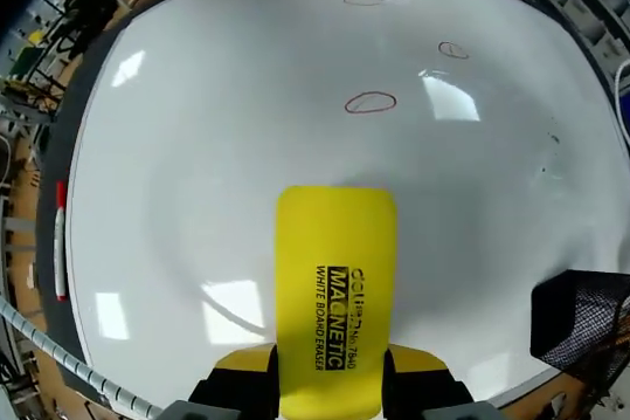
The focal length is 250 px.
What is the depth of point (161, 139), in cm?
16.5
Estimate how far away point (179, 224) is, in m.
0.163
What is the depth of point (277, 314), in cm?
8.7
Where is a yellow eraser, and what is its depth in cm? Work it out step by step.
Pixel: (337, 240)
Opposite edges: (276, 304), (392, 304)
Apparent span = 392 − 276 = 116 px
Actual span ≈ 4.3 cm
Distance = focal length × actual span ÷ apparent span = 250 × 4.3 ÷ 116 = 9.3 cm
